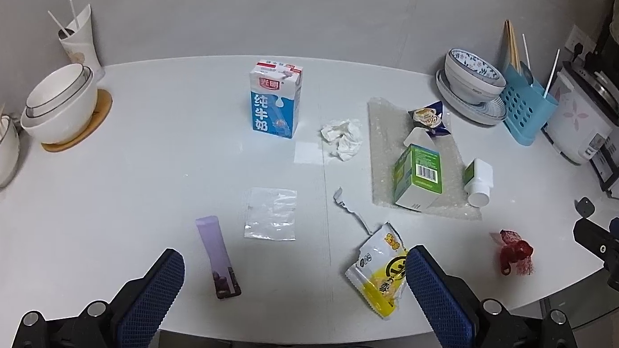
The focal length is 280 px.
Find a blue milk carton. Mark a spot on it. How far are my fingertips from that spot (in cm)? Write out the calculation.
Where the fingertips would meet: at (292, 249), depth ≈ 13.1 cm
Blue milk carton: at (273, 105), depth ≈ 37.5 cm
Forward = object depth - fingertip depth = 37.5 - 13.1 = 24.4 cm
Right of the fingertips ≈ -2.7 cm
Down from the fingertips ≈ -13.5 cm
Total distance = sqrt(forward^2 + right^2 + down^2) = sqrt(24.4^2 + (-2.7)^2 + (-13.5)^2) = 28.0 cm
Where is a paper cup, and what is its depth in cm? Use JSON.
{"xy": [78, 37], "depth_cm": 40.3}
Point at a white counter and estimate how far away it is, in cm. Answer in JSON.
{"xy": [140, 174], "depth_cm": 36.0}
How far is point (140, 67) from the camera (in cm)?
53.9
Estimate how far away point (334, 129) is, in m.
0.41
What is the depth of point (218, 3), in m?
0.46
